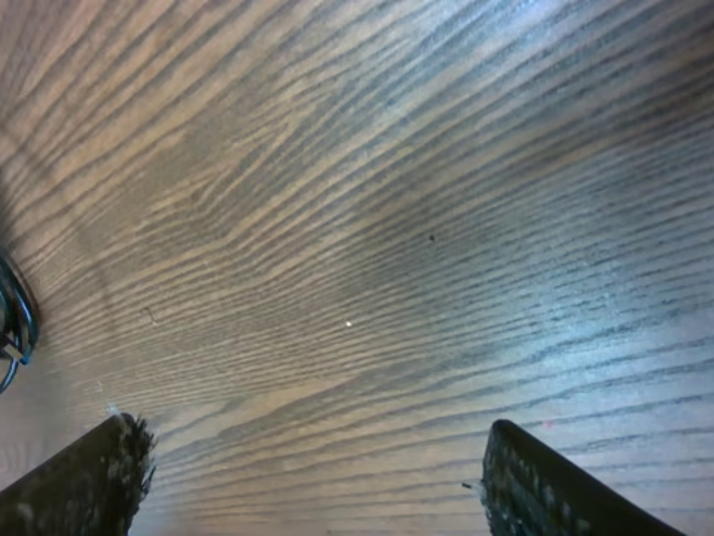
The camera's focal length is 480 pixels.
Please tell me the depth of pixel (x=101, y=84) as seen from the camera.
Approximately 16.9 cm
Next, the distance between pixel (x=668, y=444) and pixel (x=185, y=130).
Approximately 18.4 cm
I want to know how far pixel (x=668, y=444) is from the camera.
Approximately 15.0 cm
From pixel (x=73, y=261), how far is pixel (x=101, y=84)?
Approximately 10.4 cm
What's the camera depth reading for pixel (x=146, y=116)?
Approximately 16.8 cm
